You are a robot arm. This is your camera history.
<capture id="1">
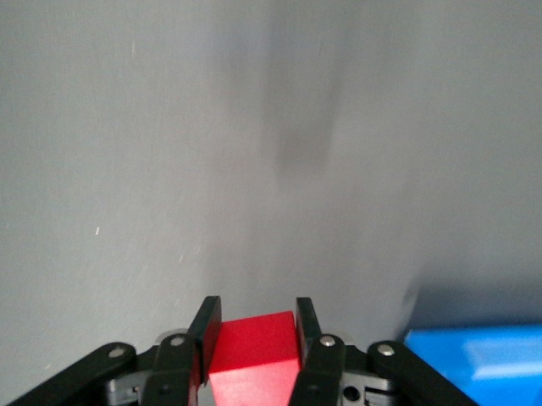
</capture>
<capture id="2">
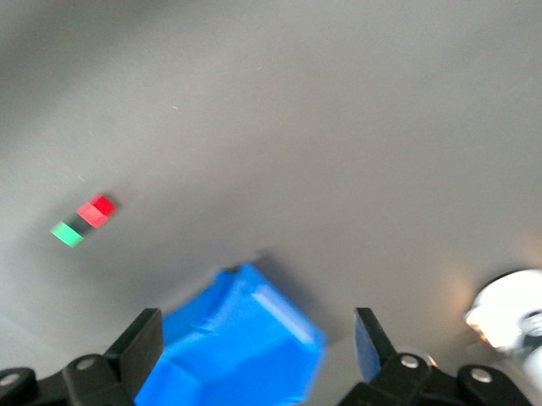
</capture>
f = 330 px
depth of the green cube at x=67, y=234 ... 57 cm
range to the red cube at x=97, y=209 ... 55 cm
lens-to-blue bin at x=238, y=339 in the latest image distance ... 67 cm
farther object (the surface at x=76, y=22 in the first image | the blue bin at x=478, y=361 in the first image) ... the blue bin at x=478, y=361 in the first image
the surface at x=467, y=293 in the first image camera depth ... 32 cm
